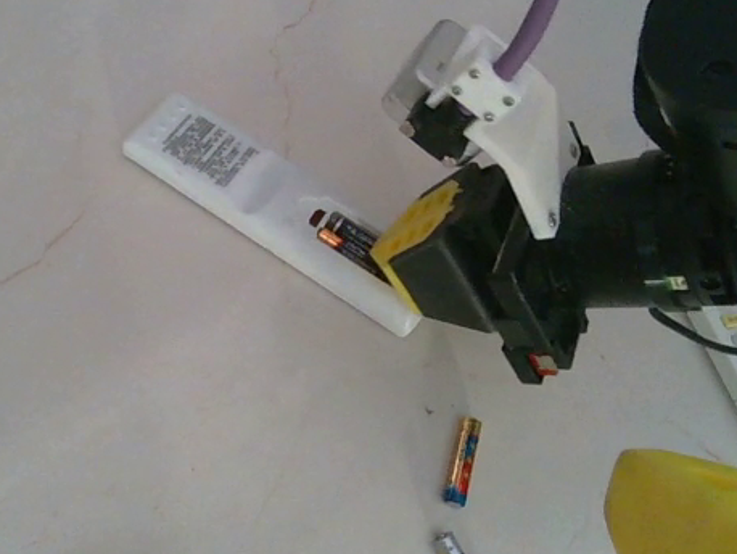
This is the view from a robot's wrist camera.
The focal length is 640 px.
- To make space for a caption beside the long white remote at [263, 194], away from the dark battery at [448, 551], should the image be padded on the left or right edge?
- left
- To push the long white remote toward the dark battery at [448, 551], which side of the long white remote does my hand go on, left or right, from the camera's view?
- left
